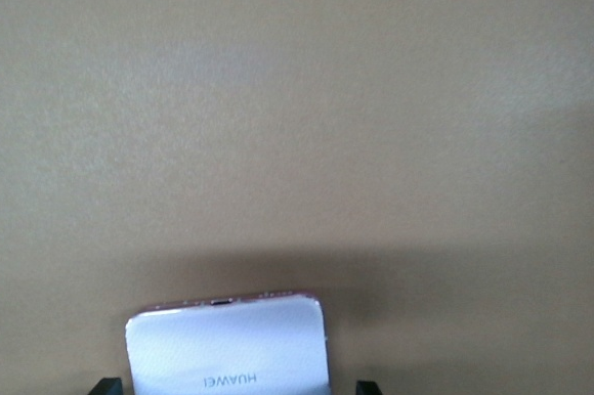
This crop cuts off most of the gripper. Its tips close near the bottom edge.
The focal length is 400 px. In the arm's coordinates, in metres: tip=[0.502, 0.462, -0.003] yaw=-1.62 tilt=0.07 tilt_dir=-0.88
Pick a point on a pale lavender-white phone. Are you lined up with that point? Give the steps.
Pale lavender-white phone: pixel (230, 371)
Going straight down, the gripper lands at: (242, 390)
Error right in the picture ~ -0.004 m
Error up in the picture ~ 0.015 m
Picture right, in the arm's axes = (cos(yaw), sin(yaw)) = (cos(-1.62), sin(-1.62)) = (-0.049, -0.999)
Picture up, in the arm's axes = (-sin(yaw), cos(yaw)) = (0.999, -0.049)
Move = error right * picture right + error up * picture up = -0.004 * (-0.049, -0.999) + 0.015 * (0.999, -0.049) = (0.015, 0.003) m
Goal = tip + move = (0.502, 0.462) + (0.015, 0.003) = (0.517, 0.465) m
Distance to move = sqrt(0.015**2 + 0.003**2) = 0.015 m
Lined up (within 0.02 m)? 0.015 < 0.02, so yes
